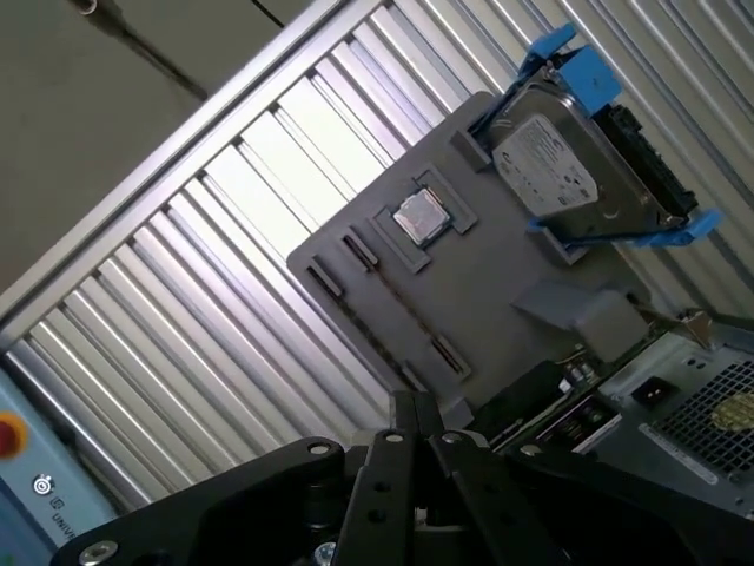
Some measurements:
A grasp on the square CPU chip at (422, 217) requires a jaw opening of about 0.03 m.
The distance from the camera to the square CPU chip at (422, 217) is 0.35 m.
